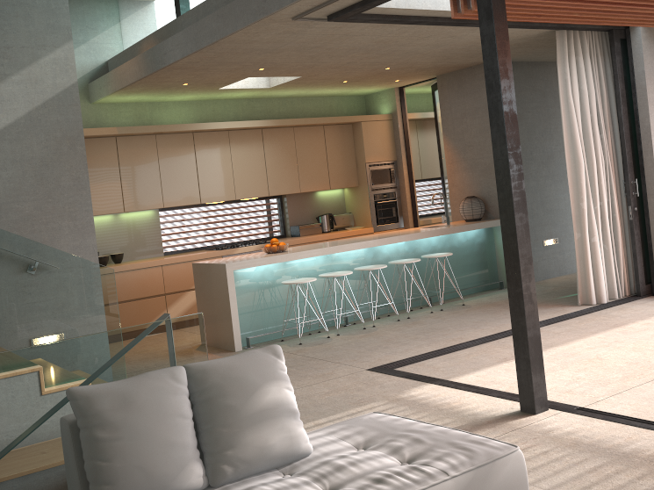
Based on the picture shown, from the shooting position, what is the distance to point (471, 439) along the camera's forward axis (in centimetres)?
333

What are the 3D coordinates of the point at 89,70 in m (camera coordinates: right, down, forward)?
(-3.02, -2.22, 9.71)

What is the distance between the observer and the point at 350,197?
11.8 metres

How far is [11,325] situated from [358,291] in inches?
174

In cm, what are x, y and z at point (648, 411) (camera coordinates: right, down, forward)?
(194, 100, 478)

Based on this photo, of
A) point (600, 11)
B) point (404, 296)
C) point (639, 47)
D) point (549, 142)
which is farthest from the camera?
point (549, 142)

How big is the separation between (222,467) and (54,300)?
2.92m

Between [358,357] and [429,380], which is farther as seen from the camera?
[358,357]

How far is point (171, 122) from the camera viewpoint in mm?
10342

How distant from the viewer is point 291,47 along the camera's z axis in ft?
24.7

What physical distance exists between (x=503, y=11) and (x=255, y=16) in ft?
7.34

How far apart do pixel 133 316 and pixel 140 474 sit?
6.67 meters

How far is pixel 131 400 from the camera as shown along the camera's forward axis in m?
2.99

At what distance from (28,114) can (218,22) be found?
1857 mm

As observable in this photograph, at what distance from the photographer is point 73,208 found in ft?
22.8

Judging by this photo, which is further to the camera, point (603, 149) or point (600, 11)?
point (603, 149)

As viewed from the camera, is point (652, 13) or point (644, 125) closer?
point (652, 13)

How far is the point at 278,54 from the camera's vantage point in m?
7.77

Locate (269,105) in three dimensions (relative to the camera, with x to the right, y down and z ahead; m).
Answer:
(-0.83, -2.03, 11.22)

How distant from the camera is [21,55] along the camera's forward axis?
6694mm

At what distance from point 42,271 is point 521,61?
23.7ft

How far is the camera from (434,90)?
11.7 metres

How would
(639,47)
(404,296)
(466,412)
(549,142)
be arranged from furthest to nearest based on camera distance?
(549,142), (404,296), (639,47), (466,412)
